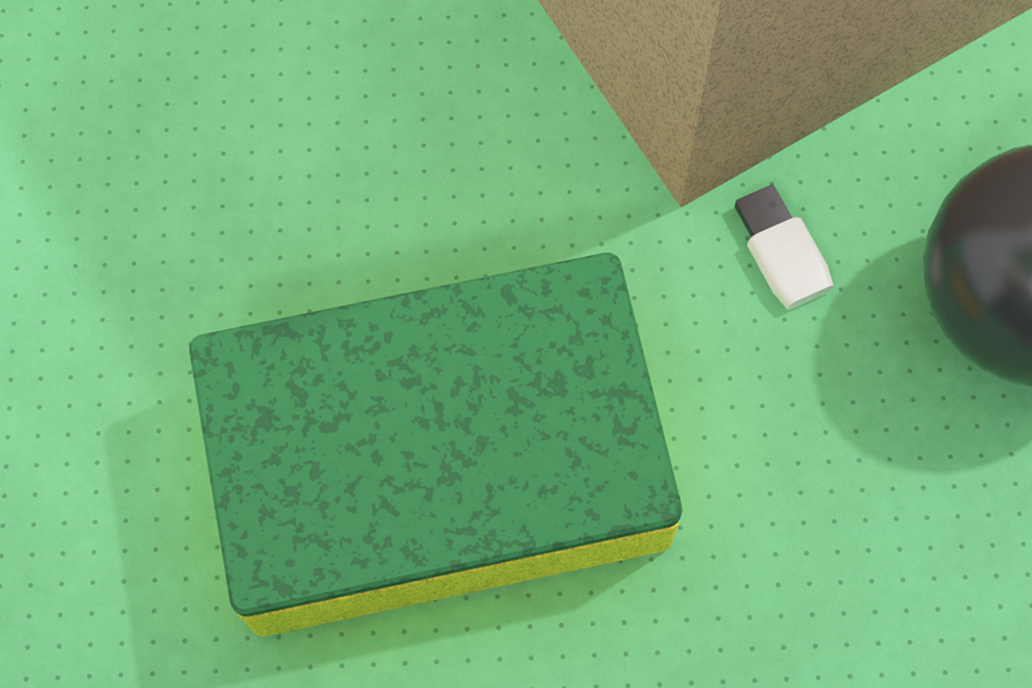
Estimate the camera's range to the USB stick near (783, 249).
Around 494 mm
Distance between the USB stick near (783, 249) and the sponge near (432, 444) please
Around 117 mm
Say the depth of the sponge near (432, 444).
Around 448 mm
